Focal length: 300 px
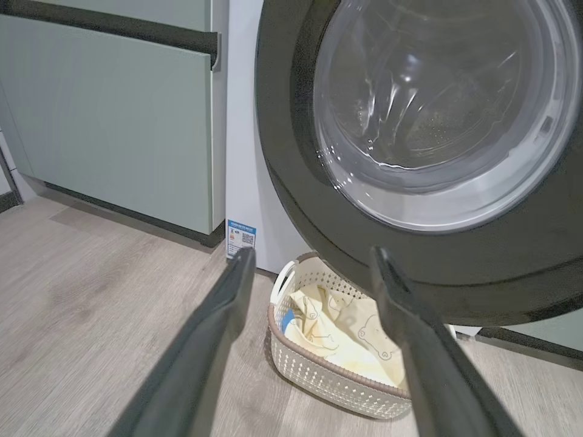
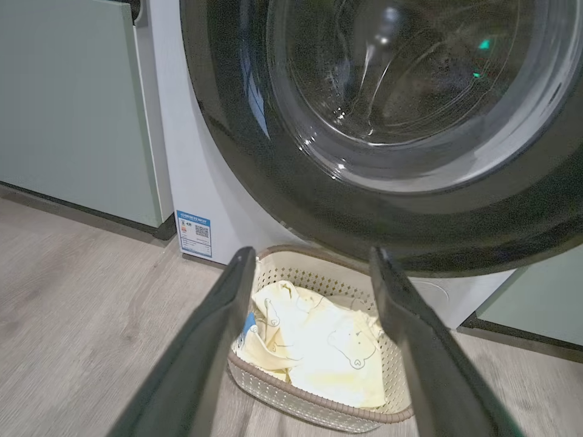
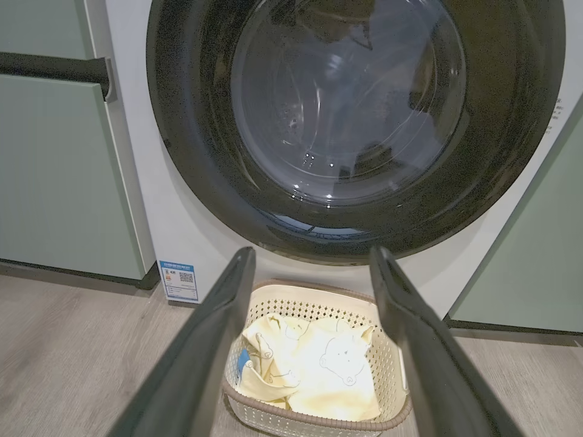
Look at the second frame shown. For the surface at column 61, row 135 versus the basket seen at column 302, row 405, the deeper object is the surface at column 61, row 135.
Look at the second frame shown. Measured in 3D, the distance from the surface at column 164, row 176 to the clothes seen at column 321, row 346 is 0.400 metres.
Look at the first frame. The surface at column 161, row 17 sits 0.458 metres from the camera.
